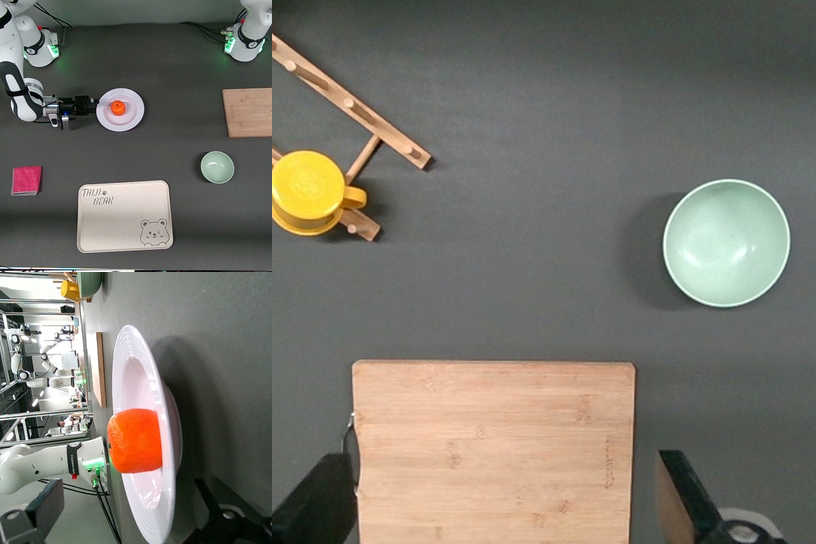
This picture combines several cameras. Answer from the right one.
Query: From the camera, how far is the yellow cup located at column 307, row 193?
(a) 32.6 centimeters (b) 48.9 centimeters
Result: b
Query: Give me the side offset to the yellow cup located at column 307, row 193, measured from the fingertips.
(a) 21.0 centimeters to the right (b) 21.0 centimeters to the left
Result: b
